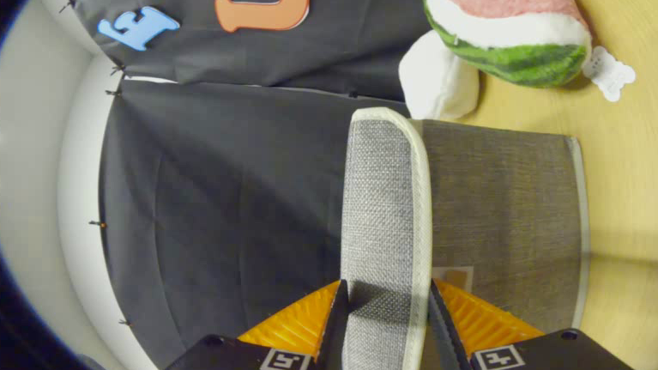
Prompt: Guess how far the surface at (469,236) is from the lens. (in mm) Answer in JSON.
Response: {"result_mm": 154}

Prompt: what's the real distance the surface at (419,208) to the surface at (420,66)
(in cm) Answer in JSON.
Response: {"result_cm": 34.1}

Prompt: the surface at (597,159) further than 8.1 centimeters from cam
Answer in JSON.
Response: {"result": true}

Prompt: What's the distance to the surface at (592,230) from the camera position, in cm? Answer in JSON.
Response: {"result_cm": 16.0}

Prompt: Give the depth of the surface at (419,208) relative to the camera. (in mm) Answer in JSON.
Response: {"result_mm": 123}

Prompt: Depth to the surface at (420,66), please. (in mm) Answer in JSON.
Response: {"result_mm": 368}

